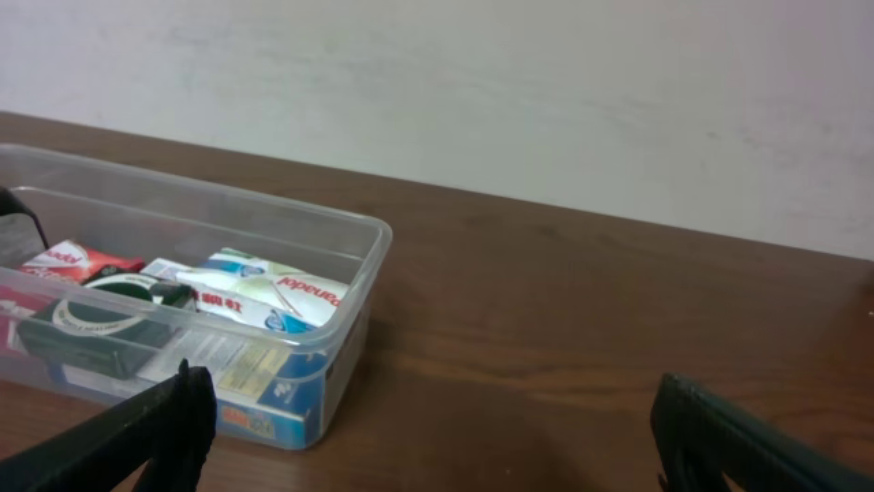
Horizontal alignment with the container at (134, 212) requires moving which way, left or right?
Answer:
left
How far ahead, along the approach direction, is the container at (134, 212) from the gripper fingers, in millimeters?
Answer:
252 mm
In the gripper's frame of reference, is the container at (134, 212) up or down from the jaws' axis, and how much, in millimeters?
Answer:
down by 50 mm
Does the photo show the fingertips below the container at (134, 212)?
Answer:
yes
